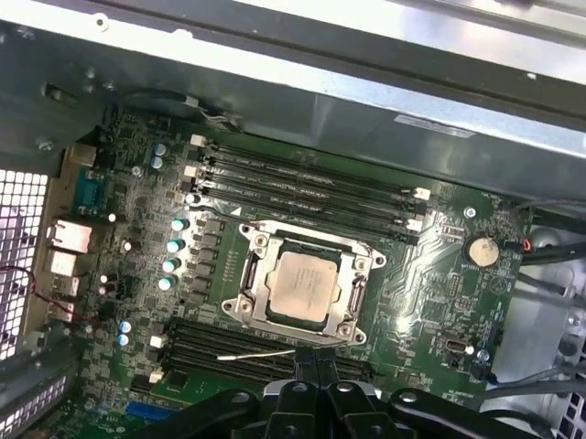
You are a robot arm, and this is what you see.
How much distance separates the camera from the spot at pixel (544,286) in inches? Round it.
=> 10in.
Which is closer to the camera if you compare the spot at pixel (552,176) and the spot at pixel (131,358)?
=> The spot at pixel (552,176).
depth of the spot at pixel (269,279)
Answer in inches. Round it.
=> 10in.
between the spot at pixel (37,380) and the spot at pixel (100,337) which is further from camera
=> The spot at pixel (100,337).
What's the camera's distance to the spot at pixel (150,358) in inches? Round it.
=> 9in.
